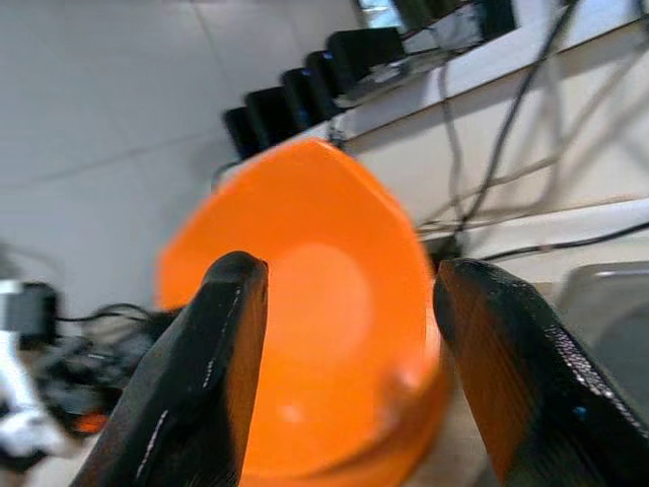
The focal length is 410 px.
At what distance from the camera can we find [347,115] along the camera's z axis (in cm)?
56.7

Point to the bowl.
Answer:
(303, 304)

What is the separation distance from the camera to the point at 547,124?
0.423 meters

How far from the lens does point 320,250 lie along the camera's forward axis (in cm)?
30.3

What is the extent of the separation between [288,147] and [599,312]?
0.283 metres

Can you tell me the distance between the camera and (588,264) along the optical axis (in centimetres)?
39.6

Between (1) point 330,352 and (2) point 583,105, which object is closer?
(1) point 330,352

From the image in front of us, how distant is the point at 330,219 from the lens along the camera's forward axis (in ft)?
0.937

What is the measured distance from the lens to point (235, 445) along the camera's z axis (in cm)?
6.6

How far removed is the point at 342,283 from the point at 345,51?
17.83 inches

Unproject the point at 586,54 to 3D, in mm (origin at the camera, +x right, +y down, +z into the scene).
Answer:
(246, -166, 376)

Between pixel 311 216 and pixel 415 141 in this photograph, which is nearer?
pixel 311 216

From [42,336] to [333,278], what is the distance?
0.196 m

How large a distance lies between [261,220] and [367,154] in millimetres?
318

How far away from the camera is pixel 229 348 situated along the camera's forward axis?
63 millimetres

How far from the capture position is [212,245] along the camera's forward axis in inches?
12.86

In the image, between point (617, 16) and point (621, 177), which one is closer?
point (617, 16)

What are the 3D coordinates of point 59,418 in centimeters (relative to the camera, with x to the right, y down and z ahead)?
(-15.8, 11.2, 24.2)
